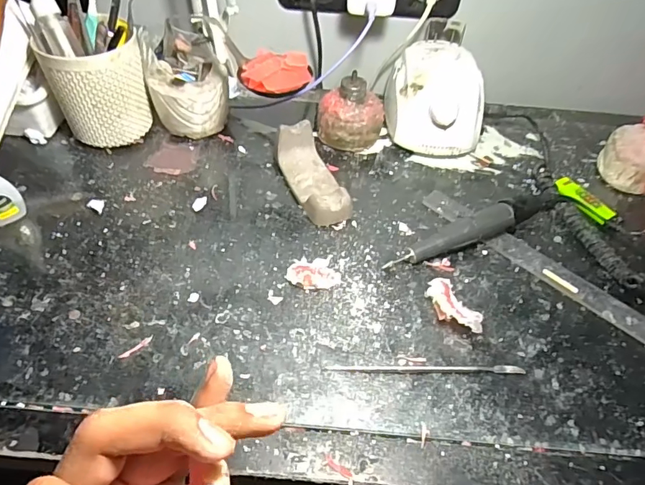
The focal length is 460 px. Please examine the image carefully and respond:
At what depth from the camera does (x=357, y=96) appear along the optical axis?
0.512 m

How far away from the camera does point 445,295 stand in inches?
15.67

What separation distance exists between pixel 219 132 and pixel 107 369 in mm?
299

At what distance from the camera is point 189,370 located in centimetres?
35.5

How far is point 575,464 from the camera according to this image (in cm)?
32.9

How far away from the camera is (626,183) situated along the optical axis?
0.511 m

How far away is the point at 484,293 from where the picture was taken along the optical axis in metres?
0.419

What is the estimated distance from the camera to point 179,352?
0.366 metres

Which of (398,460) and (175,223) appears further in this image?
(175,223)

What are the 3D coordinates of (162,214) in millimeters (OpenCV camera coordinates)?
(-158, -27, 458)

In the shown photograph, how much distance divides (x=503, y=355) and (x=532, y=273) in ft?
0.327

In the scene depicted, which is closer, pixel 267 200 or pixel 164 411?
pixel 164 411

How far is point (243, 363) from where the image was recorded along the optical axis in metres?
0.361

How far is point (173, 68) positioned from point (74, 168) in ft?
0.497

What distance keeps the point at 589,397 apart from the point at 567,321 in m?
0.068

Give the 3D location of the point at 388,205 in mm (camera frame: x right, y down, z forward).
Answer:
(70, -39, 486)

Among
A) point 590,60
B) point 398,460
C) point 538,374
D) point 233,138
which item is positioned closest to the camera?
point 398,460

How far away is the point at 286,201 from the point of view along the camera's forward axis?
0.482 meters

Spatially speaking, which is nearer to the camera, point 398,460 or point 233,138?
point 398,460

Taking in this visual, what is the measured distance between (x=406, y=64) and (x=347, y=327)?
328 millimetres

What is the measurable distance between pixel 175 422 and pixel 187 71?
1.417ft

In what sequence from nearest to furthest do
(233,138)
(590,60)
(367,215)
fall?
1. (367,215)
2. (233,138)
3. (590,60)

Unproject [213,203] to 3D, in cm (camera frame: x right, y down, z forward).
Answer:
(-11.2, -4.0, 47.1)
